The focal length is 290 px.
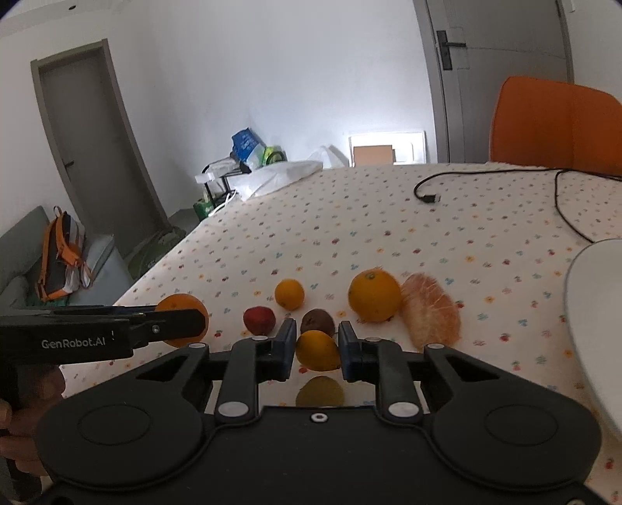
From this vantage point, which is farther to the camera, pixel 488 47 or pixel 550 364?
pixel 488 47

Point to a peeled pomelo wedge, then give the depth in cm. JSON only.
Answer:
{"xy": [431, 315], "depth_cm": 18.0}

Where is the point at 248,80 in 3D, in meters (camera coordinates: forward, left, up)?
(1.632, 0.466, 1.168)

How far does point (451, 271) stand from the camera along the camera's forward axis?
9.12 inches

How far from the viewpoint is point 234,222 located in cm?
41.8

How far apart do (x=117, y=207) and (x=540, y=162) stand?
9.205 feet

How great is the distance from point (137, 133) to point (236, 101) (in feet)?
4.097

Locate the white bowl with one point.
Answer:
(595,311)

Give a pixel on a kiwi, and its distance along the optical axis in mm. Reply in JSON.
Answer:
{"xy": [318, 321], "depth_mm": 196}

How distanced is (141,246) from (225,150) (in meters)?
1.204

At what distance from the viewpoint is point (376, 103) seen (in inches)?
57.98

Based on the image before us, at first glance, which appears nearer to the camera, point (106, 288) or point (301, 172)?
point (301, 172)

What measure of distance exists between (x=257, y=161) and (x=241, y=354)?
1.860m

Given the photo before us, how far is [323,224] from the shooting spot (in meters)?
0.351

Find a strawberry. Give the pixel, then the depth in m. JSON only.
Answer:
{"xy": [259, 321], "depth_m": 0.211}

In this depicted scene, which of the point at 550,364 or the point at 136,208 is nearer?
the point at 550,364

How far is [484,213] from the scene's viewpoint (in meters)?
0.296

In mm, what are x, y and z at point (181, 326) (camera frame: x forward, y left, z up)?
(151, 80, -40)

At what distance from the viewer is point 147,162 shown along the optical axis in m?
2.319

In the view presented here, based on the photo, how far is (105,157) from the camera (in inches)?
75.22

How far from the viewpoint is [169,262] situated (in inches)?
14.28
